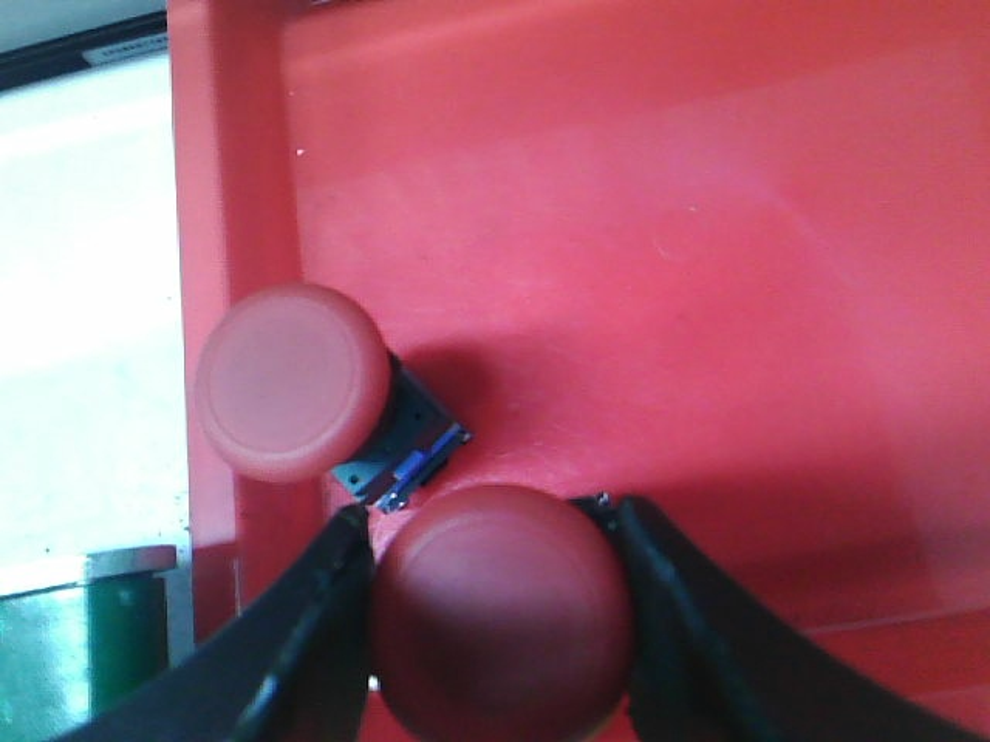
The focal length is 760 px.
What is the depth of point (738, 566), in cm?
19.2
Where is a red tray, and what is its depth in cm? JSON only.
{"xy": [672, 240], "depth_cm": 21.7}
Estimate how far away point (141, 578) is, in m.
0.153
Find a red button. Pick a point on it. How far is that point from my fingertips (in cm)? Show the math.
Where the fingertips would meet: at (509, 562), depth ≈ 11.7 cm
Red button: at (294, 377), depth ≈ 14.0 cm
Ahead = object depth - fingertip depth = 14.0 - 11.7 = 2.3 cm
Right of the fingertips ≈ -3.9 cm
Down from the fingertips ≈ -2.7 cm
Total distance = √(ahead² + right² + down²) = √(2.3² + (-3.9)² + (-2.7)²) = 5.3 cm
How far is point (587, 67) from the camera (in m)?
0.236
